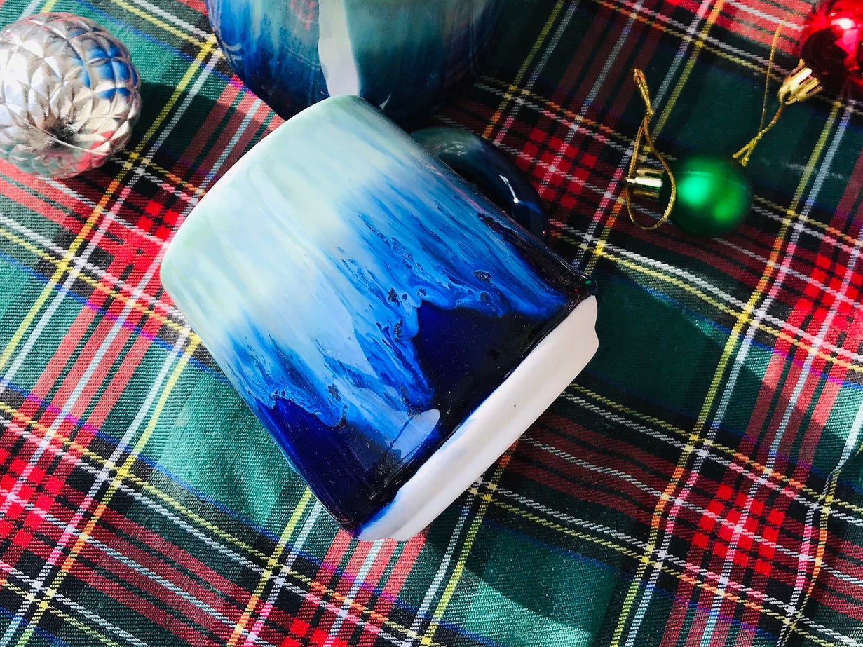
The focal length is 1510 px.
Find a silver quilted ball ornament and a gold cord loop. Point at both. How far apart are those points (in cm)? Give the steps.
Silver quilted ball ornament: pixel (55, 95), depth ≈ 43.3 cm
Gold cord loop: pixel (646, 175), depth ≈ 45.6 cm
Difference across the image ≈ 17.5 cm
Depth difference = 45.6 − 43.3 = 2.3 cm
Distance = √(difference across the image² + depth difference²) = √(17.5² + 2.3²) = 17.7 cm
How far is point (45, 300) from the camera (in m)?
0.454
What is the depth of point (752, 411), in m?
0.453
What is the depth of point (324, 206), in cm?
37.4
